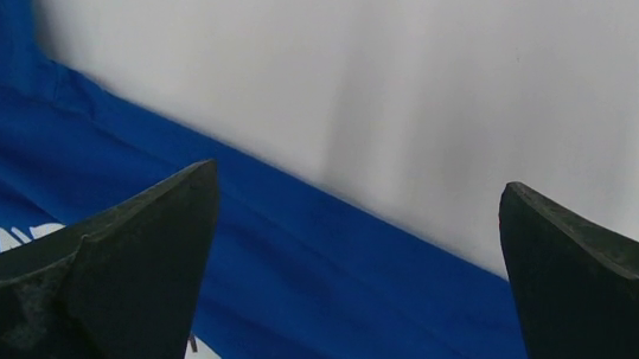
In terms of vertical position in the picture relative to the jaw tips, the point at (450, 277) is further down.
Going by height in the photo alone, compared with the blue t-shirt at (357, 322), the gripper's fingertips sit higher.
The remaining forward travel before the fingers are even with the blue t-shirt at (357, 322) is 0.7 cm.
